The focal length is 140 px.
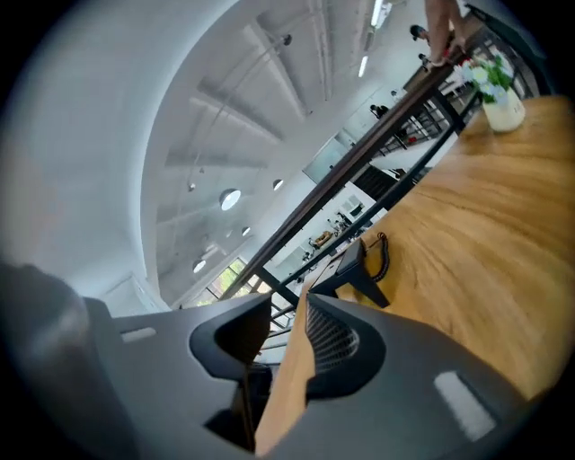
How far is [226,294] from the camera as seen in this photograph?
1.01 m

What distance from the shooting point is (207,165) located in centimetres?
315.0

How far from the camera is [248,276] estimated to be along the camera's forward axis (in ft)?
2.73

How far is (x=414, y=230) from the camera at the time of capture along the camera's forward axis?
256 mm

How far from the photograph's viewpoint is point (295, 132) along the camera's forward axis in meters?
5.13

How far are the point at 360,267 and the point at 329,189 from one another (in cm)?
37.3

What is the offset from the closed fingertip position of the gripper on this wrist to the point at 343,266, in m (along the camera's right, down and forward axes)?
(0.105, 0.017, 0.125)

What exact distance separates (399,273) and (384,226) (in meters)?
0.20

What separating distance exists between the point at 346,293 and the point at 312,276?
0.25m

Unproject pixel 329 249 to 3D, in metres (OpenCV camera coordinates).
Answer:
(0.191, 0.104, 0.636)

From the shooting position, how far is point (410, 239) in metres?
0.25

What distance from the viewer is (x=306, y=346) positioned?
26.8cm

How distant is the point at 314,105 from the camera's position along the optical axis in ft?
14.57

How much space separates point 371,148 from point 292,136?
6081mm

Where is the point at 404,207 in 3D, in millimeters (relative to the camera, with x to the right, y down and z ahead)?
(356, -62, 343)

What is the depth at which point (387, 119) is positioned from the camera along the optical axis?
0.35 meters

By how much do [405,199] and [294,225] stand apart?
44.3 centimetres

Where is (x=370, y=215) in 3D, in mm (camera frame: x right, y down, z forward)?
(349, -55, 532)

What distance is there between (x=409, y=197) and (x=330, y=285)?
0.39 meters
